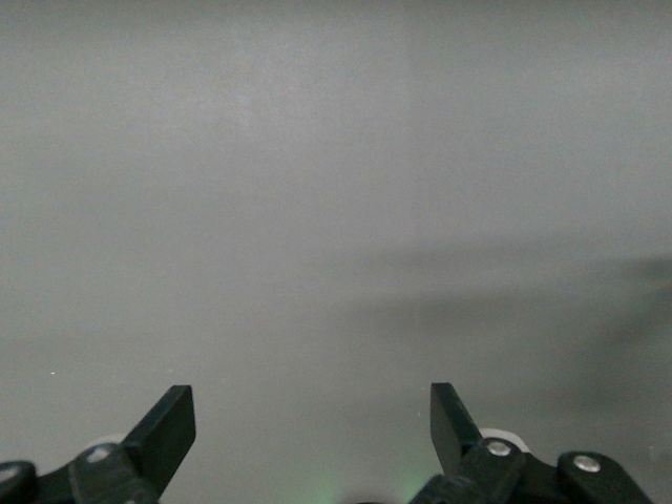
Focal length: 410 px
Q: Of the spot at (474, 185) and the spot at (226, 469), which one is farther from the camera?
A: the spot at (226, 469)
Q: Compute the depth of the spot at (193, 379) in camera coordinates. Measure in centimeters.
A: about 62.6 cm
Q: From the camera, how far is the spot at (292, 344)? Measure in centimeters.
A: about 60.7 cm
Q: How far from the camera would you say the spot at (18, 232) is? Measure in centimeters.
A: about 58.1 cm
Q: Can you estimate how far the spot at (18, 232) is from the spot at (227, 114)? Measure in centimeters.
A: about 35.3 cm
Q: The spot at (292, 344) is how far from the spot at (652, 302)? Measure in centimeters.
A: about 52.0 cm
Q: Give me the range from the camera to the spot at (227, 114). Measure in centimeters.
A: about 53.4 cm
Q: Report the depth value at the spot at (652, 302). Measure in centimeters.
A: about 57.3 cm
